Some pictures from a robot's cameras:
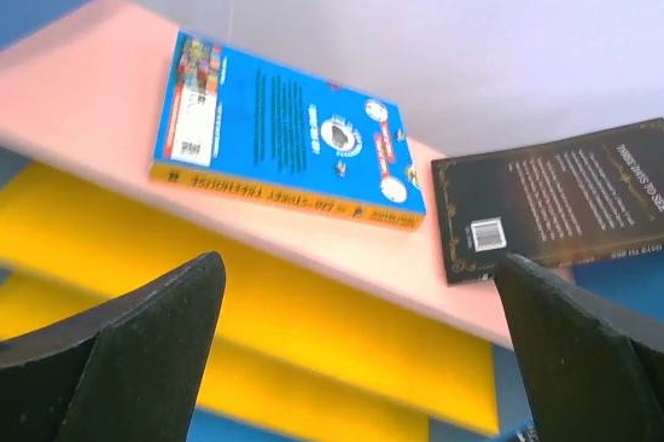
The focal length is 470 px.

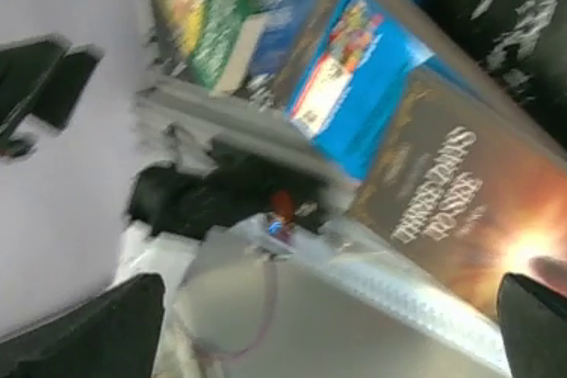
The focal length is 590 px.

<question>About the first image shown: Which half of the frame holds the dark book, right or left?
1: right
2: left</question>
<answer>1</answer>
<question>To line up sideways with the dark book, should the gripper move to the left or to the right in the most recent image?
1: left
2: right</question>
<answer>2</answer>
